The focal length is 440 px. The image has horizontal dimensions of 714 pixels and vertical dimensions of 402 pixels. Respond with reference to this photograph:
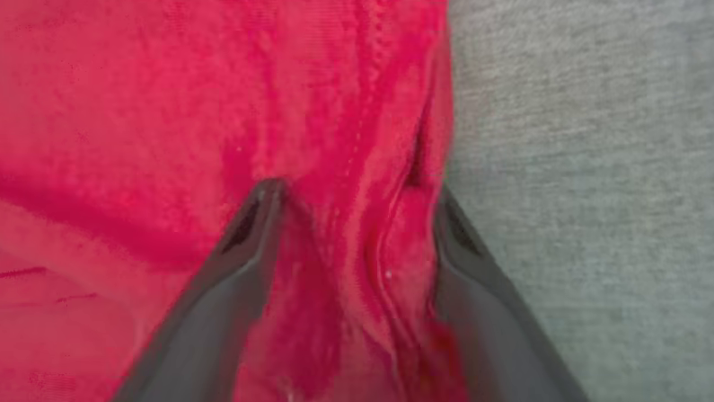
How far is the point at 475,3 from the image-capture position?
84 mm

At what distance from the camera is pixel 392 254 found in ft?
0.313

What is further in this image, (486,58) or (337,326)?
(337,326)

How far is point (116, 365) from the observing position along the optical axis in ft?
0.422

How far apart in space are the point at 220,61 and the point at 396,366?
81mm

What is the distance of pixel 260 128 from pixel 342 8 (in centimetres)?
3.2

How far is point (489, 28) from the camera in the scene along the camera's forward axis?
0.085 metres

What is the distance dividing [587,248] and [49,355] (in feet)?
0.500

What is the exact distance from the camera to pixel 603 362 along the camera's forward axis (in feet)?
0.314

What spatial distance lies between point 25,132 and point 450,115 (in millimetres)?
114

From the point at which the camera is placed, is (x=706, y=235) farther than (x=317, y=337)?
No

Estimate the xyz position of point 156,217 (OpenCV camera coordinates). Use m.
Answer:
(-0.052, 0.004, 0.112)

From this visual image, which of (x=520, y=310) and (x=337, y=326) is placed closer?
(x=520, y=310)

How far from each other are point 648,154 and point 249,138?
0.081 m

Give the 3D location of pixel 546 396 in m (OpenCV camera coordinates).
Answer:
(0.026, 0.027, 0.065)

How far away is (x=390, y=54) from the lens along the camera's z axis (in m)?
0.088

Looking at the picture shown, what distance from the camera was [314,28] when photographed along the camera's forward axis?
9.0 cm

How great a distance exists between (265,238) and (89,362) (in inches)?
3.37

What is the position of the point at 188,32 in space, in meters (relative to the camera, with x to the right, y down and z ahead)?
(-0.039, -0.039, 0.097)

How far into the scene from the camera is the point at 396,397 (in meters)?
0.109

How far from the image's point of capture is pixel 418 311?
9.9 cm
